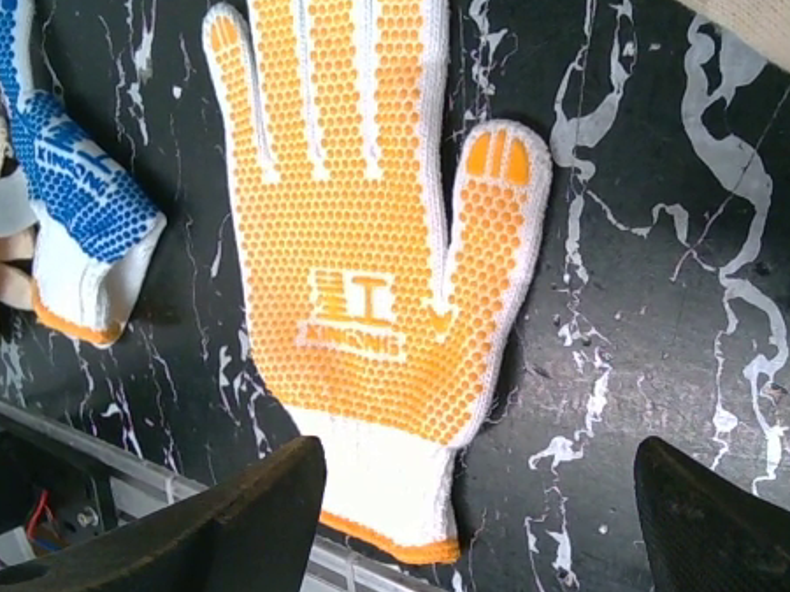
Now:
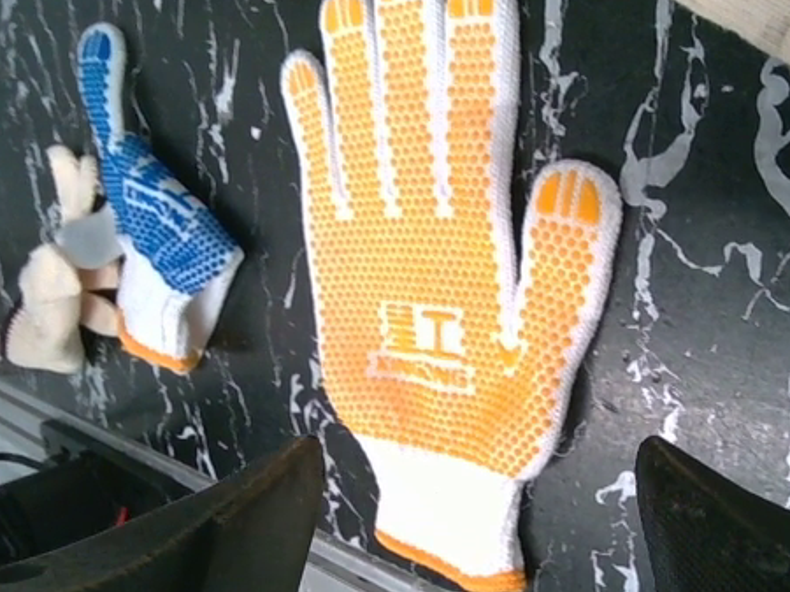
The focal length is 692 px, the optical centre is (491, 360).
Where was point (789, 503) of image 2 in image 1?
[715, 463]
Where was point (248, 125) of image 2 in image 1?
[168, 84]
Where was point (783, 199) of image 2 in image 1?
[709, 159]
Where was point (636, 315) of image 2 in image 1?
[566, 278]
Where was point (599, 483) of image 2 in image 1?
[532, 449]
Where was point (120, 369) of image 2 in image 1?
[37, 345]
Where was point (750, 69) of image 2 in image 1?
[677, 27]
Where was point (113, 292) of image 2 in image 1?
[27, 262]
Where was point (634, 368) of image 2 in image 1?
[565, 331]
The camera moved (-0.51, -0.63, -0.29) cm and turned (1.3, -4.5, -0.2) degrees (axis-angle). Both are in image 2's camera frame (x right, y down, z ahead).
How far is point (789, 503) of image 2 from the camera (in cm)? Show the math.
In image 1: (715, 463)
Lens distortion: small
Without the rotation = (715, 463) rotated by (-1.3, 4.5, 0.2) degrees = (777, 483)
Parallax in y = 483 - 503 = -20 px
Pixels from centre = 483 - 360 = 123 px
Depth = (focal length * move down - pixels from centre * move ahead) / parallax = (692 * (-0.63) - 123 * (-0.29)) / (-20) = (-435.96 - (-35.67)) / (-20) = -400.29 / (-20) = 20.0 cm
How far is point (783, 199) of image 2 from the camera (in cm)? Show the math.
In image 1: (709, 159)
Lens distortion: small
Without the rotation = (709, 159) rotated by (-1.3, 4.5, 0.2) degrees = (769, 171)
Parallax in y = 171 - 199 = -28 px
Pixels from centre = 171 - 360 = -189 px
Depth = (focal length * move down - pixels from centre * move ahead) / parallax = (692 * (-0.63) - (-189) * (-0.29)) / (-28) = (-435.96 - 54.81) / (-28) = -490.77 / (-28) = 17.5 cm
